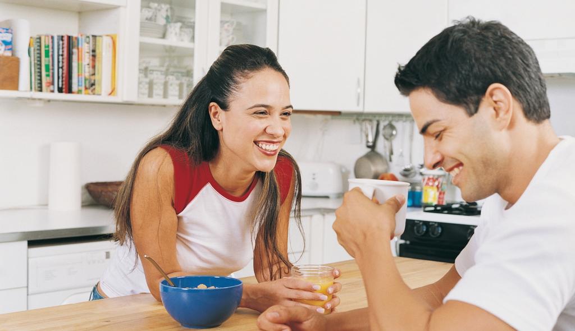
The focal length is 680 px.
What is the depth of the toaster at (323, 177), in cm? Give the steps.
Edge pixels: (301, 176), (349, 176)
Actual size: about 30.2 cm
Size in the image = 349 - 301 = 48 px
Distance = focal length * actual size / size in the image = 680 * 30.2 / 48 = 427.8 cm
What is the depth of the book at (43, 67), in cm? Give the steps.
Edge pixels: (42, 35), (43, 92)
Actual size: about 25.8 cm
Size in the image = sqrt((43 - 42)^2 + (92 - 35)^2) = 57 px
Distance = focal length * actual size / size in the image = 680 * 25.8 / 57 = 307.8 cm
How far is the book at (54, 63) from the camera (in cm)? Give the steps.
Edge pixels: (54, 35), (54, 93)
Actual size: about 26.6 cm
Size in the image = 93 - 35 = 58 px
Distance = focal length * actual size / size in the image = 680 * 26.6 / 58 = 311.9 cm
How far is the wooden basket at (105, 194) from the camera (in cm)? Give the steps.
Edge pixels: (84, 186), (120, 186)
Actual size: about 18.2 cm
Size in the image = 120 - 84 = 36 px
Distance = focal length * actual size / size in the image = 680 * 18.2 / 36 = 343.8 cm
